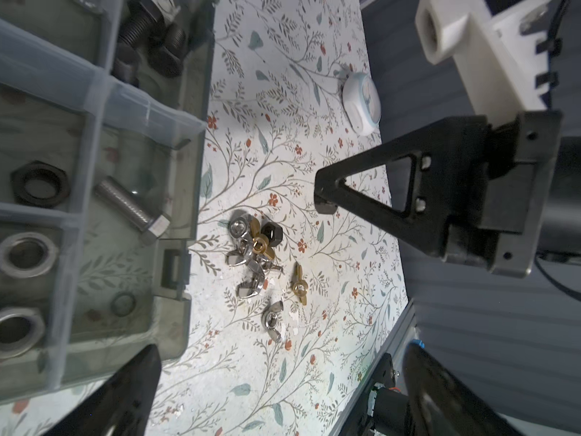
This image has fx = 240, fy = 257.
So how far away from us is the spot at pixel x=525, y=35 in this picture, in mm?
134 mm or so.
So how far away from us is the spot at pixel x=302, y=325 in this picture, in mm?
321 mm or so.
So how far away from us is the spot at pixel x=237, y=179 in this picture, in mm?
262 mm or so.
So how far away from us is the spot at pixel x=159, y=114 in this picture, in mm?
159 mm or so.
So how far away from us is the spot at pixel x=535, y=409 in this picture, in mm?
555 mm or so.
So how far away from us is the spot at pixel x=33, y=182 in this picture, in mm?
139 mm or so.
